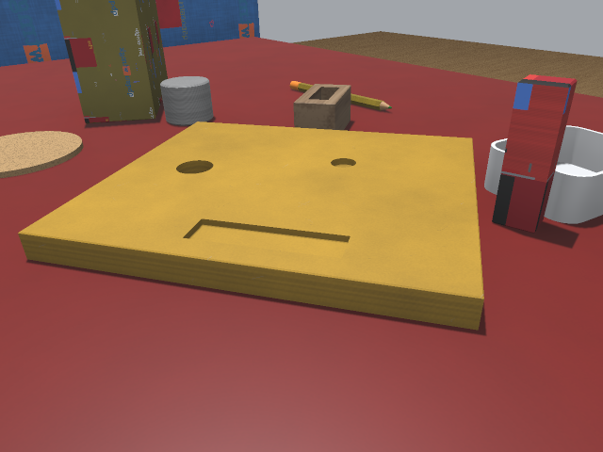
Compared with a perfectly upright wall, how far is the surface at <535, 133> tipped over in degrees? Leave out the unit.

0

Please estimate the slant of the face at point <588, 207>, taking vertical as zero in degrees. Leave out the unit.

0

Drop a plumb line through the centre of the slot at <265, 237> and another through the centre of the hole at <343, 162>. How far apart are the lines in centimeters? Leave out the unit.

9.2

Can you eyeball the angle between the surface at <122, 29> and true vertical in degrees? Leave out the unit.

0

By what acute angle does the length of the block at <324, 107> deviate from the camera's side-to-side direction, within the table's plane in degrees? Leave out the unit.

74

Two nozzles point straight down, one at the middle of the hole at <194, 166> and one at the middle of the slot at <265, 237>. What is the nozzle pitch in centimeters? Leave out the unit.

9.5

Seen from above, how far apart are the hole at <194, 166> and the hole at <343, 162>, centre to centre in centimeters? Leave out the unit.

8.6

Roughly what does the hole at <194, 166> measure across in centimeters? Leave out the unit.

2.1

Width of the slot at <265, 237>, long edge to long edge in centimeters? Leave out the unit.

1.8

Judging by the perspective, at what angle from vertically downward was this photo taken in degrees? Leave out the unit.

61

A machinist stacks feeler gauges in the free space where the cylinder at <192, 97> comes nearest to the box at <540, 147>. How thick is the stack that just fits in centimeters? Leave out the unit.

25.4

